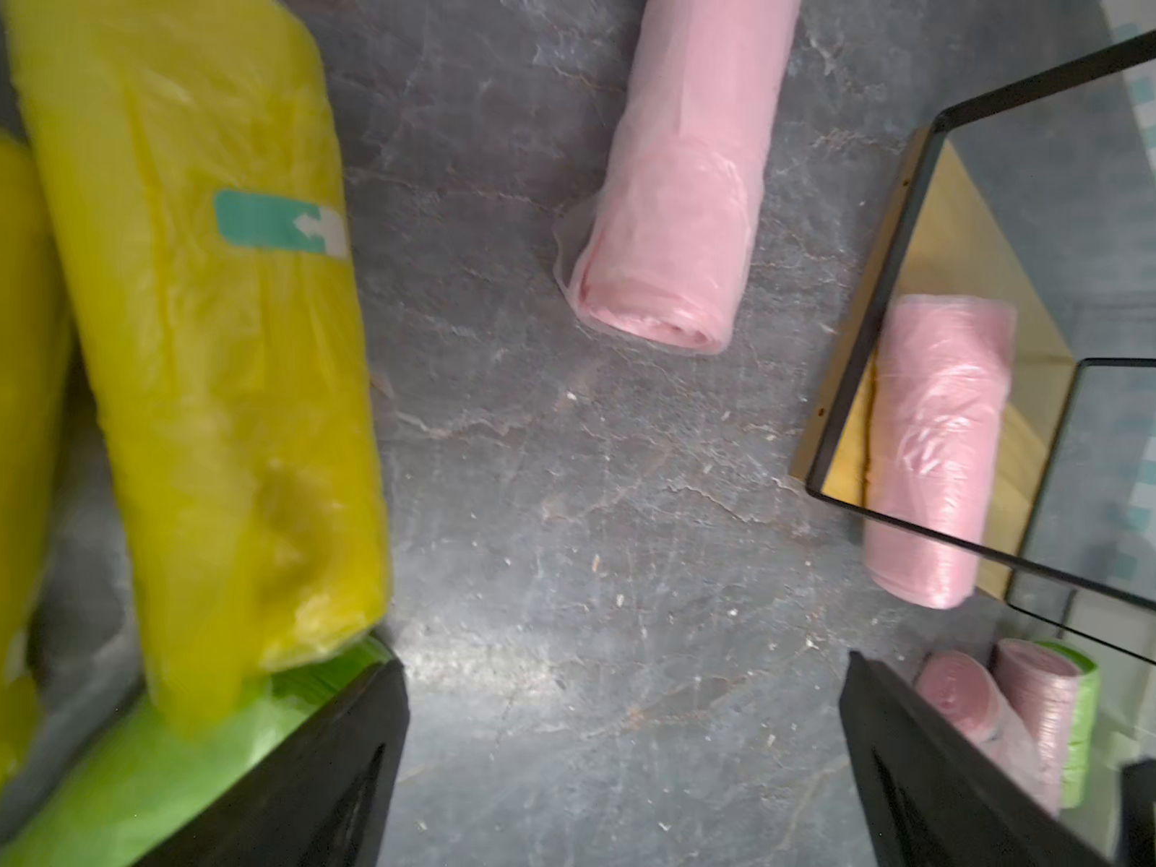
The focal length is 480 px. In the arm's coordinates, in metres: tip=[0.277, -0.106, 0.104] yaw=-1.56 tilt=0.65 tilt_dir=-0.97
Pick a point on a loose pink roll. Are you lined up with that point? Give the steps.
Loose pink roll: pixel (673, 225)
Where the gripper would land if it went straight down: (478, 542)
Gap right in the image ≈ 0.050 m
Gap up in the image ≈ 0.099 m
Image right, in the arm's axes = (cos(yaw), sin(yaw)) = (cos(-1.56), sin(-1.56)) = (0.011, -1.000)
Image up, in the arm's axes = (-sin(yaw), cos(yaw)) = (1.000, 0.011)
Move = gap right × image right + gap up × image up = 0.050 × (0.011, -1.000) + 0.099 × (1.000, 0.011) = (0.100, -0.049) m
New position = tip + move = (0.277, -0.106) + (0.100, -0.049) = (0.377, -0.155) m
Distance to move = √(0.100² + (-0.049)²) = 0.111 m
Lined up (within 0.02 m)? 0.111 ≥ 0.02, so no
